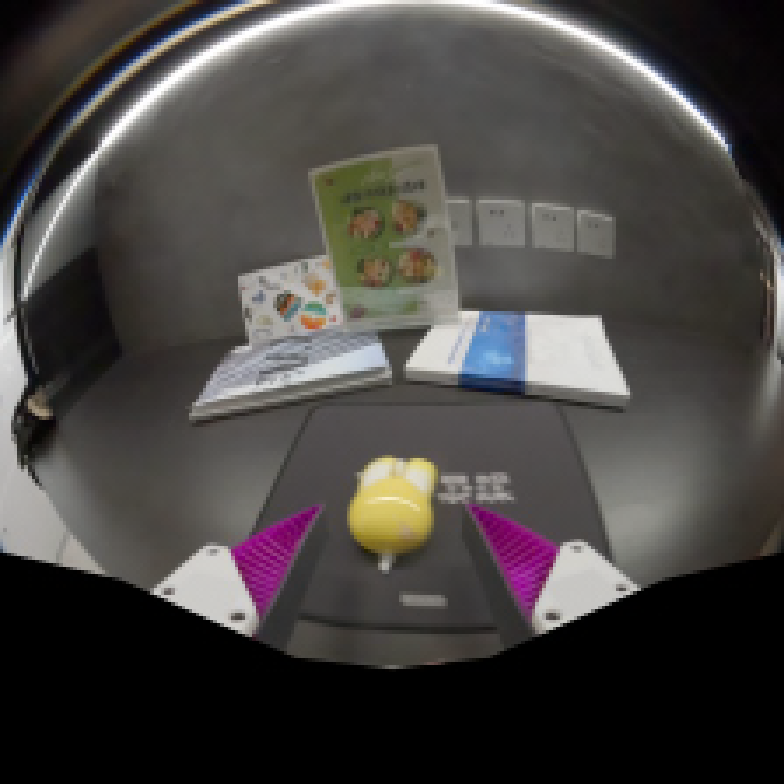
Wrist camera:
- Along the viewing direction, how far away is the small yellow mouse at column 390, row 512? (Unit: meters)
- About 0.192 meters.
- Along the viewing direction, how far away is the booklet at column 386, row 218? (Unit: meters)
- About 0.434 meters.
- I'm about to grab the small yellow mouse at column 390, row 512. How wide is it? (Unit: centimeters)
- That'd be about 5.5 centimeters.
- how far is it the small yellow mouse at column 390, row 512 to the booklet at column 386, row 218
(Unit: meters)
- About 0.430 meters apart.
